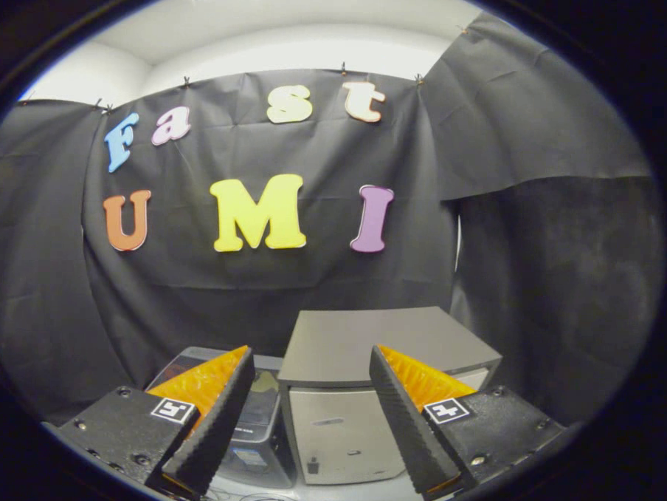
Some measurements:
Q: Does the point at column 513, row 259 lie farther from the camera than the black cloth @ column 251, row 284? Return a boolean.
A: False
Q: Find the depth of the point at column 164, row 122. Give it in centimetres.
A: About 50.3 cm.
Q: From the camera, how far is the point at column 262, row 239 (centimetres)?
A: About 58.6 cm.
